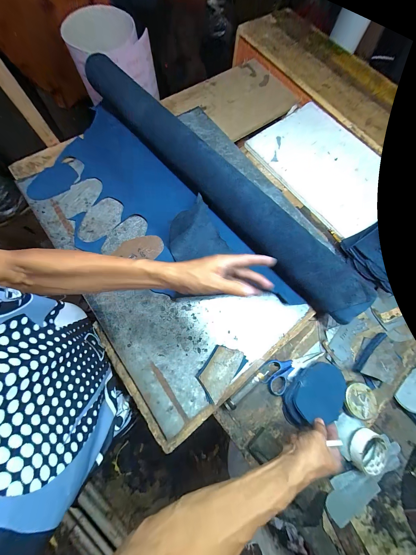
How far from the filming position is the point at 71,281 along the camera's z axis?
29.6 cm

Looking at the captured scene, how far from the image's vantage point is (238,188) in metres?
0.495

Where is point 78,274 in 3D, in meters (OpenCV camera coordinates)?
(-0.192, -0.005, 0.291)

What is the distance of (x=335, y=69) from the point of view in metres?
0.625

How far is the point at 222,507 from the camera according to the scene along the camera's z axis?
27.4 cm

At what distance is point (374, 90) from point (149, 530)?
1182 millimetres

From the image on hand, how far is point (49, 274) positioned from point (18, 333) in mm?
85

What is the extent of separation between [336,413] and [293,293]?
273 millimetres

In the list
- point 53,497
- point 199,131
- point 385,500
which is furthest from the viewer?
point 199,131

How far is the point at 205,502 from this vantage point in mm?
280

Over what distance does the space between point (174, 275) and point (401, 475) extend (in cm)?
69.2

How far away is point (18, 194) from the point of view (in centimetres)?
111.1

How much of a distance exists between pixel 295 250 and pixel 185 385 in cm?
39.0

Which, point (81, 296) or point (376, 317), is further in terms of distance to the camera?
point (376, 317)

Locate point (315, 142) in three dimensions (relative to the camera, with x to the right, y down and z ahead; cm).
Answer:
(35.2, -44.5, 64.1)

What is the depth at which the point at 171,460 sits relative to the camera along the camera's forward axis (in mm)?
1135

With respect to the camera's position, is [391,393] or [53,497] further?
[391,393]

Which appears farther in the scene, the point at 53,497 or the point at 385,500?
the point at 385,500

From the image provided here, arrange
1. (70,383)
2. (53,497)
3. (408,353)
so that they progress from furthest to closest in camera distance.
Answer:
(408,353), (70,383), (53,497)

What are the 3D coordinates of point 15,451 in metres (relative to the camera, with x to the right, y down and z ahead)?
(-0.181, 0.163, 0.183)

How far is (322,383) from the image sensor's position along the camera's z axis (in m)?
0.459

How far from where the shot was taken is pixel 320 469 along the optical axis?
31.7 cm

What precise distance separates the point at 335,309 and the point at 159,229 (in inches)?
24.01
